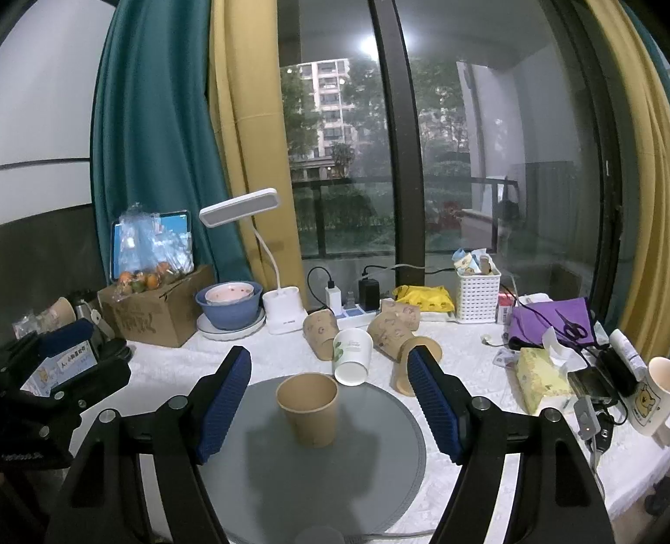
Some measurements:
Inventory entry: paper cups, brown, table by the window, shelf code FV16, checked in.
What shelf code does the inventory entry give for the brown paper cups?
The shelf code given is FV16.

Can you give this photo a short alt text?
Robot grippers reach toward paper cups on a cluttered white table beside a large window with teal and yellow curtains.

What's the distance from my viewpoint to the mat seen at (x=332, y=479)?
Relative to the camera, the mat seen at (x=332, y=479) sits at a depth of 23.7 centimetres.

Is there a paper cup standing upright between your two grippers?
Yes, a brown paper cup is standing upright between them.

Which is farther away in this picture, the white desk lamp seen at (x=284, y=310) or the cardboard box seen at (x=158, y=310)?
Of the two, the white desk lamp seen at (x=284, y=310) and the cardboard box seen at (x=158, y=310), the farther is the white desk lamp.

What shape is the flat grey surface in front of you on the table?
It is round.

